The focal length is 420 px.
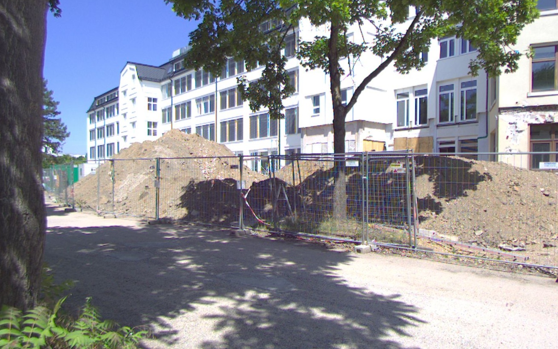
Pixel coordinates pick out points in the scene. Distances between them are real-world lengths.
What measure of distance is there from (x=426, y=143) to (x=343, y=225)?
25464 mm

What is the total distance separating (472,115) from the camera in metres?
30.5

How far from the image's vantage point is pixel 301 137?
1541 inches

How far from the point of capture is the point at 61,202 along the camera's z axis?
64.3 feet

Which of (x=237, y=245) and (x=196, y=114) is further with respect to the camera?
(x=196, y=114)

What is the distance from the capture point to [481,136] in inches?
1188

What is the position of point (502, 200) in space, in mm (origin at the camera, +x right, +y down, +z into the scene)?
(6401, 714, 12145)

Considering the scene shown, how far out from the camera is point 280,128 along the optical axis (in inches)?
1823

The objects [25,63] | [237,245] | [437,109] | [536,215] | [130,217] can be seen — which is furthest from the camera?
[437,109]

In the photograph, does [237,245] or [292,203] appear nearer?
[237,245]

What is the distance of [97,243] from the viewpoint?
8851mm

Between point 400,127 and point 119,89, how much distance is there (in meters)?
55.4

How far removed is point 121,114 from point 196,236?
228ft

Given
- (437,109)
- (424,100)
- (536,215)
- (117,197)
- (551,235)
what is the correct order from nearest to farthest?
(551,235) → (536,215) → (117,197) → (424,100) → (437,109)

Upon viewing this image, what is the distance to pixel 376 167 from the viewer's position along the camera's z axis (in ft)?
46.9

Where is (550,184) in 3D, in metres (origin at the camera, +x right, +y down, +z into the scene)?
(8.94, 0.33, 14.01)

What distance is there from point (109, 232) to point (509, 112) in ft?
73.9

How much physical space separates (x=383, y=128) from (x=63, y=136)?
1977 inches

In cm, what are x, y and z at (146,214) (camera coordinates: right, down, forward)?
(-475, 138, 1489)

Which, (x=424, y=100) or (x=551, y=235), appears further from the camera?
(x=424, y=100)

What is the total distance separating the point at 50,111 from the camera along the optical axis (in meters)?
62.2

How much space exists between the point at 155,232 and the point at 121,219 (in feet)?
11.1

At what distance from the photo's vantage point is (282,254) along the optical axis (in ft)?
26.6
